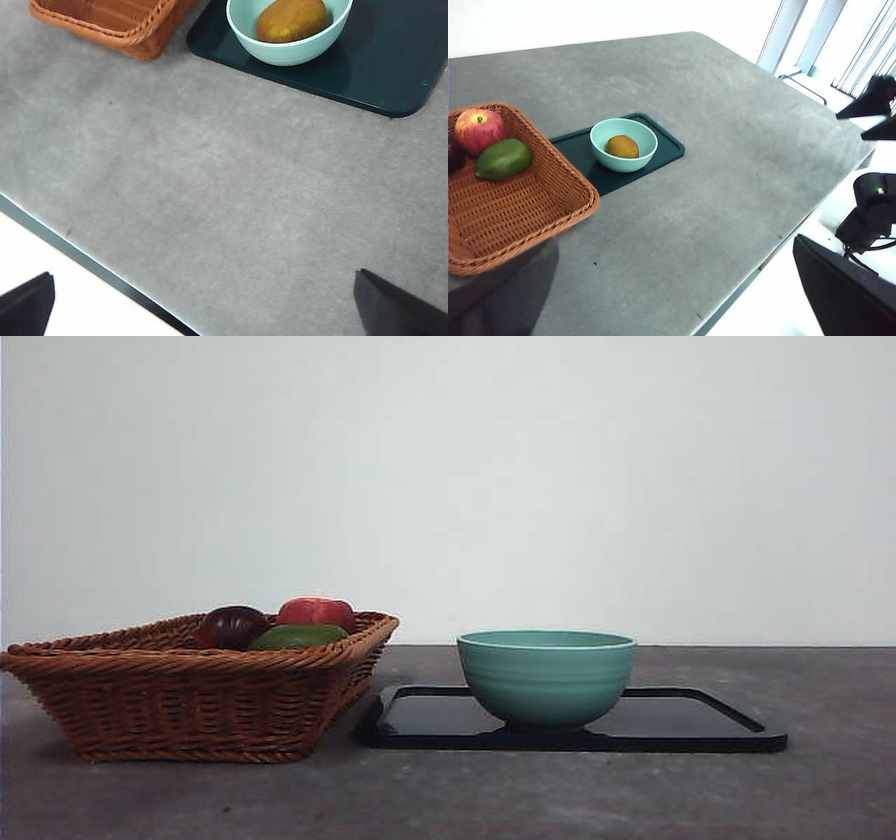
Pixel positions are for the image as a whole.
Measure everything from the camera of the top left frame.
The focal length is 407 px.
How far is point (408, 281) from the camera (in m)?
0.314
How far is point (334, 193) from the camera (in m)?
0.360
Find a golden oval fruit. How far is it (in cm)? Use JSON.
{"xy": [292, 16], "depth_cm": 39.4}
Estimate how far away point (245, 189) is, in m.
0.384
